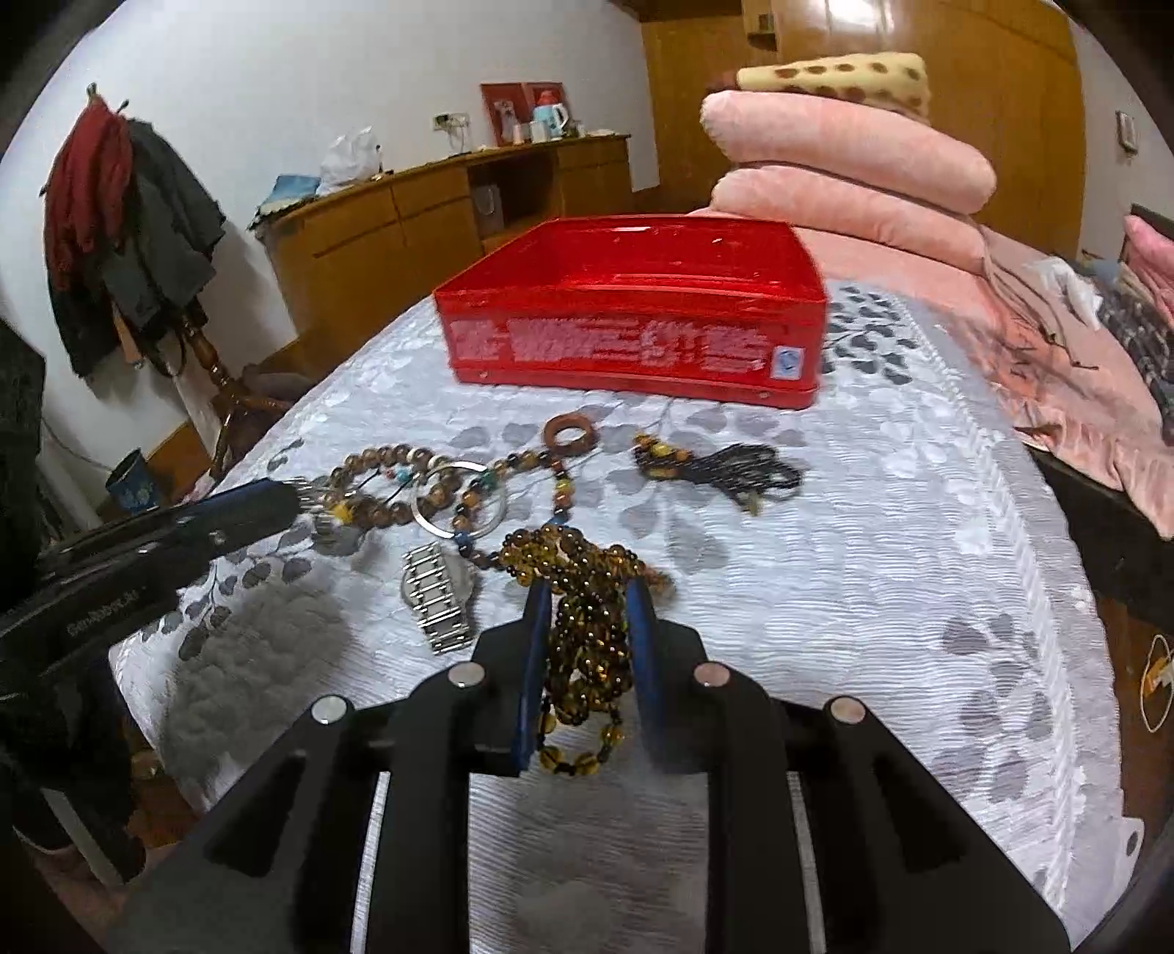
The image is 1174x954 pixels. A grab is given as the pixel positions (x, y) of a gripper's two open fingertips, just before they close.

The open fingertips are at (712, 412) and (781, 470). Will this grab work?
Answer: No

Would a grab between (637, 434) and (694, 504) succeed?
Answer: Yes

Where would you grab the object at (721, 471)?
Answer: [[672, 441], [679, 490]]

